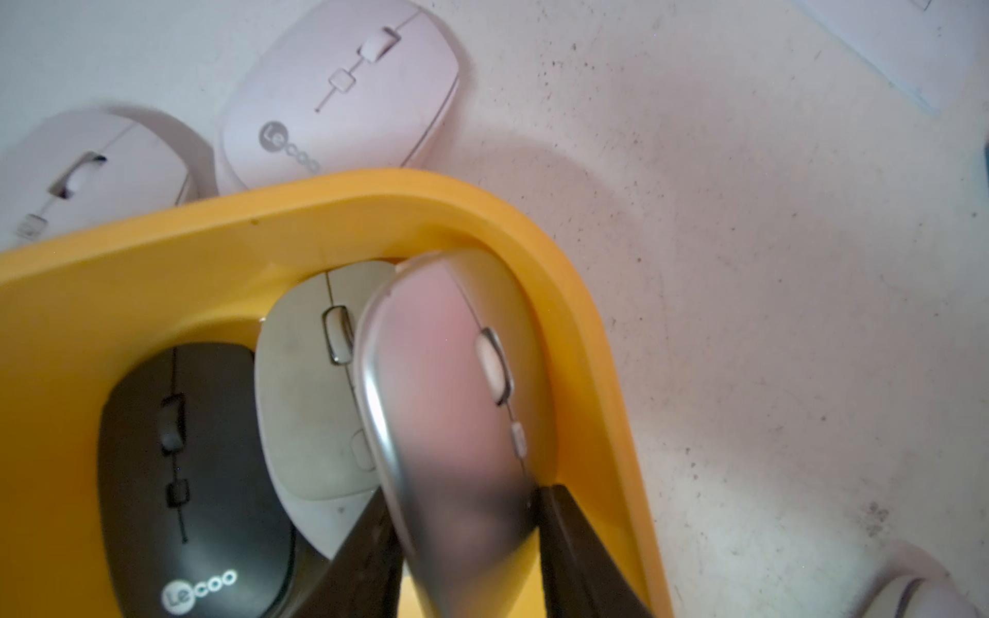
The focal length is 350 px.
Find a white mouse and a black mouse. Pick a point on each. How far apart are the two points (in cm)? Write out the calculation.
White mouse: at (341, 101), depth: about 12.3 cm
Black mouse: at (197, 526), depth: about 10.3 cm
Difference in the image plane: about 13.4 cm
Depth difference = 12.3 - 10.3 = 2.0 cm
Distance = sqrt(difference in the image plane^2 + depth difference^2) = sqrt(13.4^2 + 2.0^2) = 13.5 cm
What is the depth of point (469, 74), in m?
0.145
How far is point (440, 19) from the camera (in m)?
0.143
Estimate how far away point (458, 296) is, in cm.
8.1
